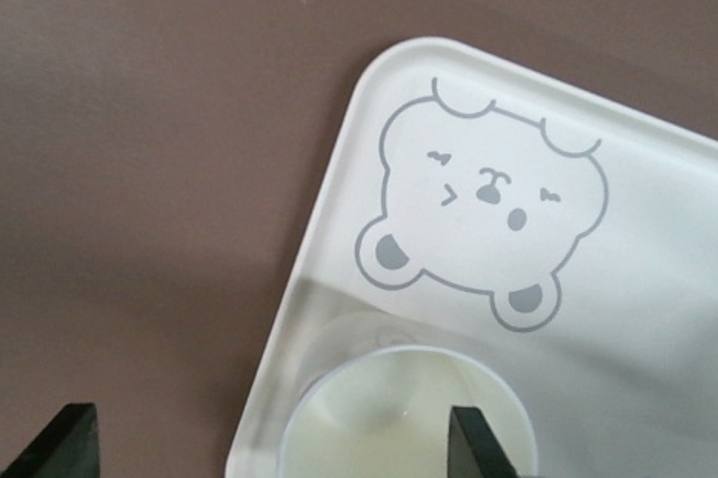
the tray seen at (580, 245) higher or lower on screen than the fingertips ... higher
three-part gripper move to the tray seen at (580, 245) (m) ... right 0.13; up 0.04; forward 0.10
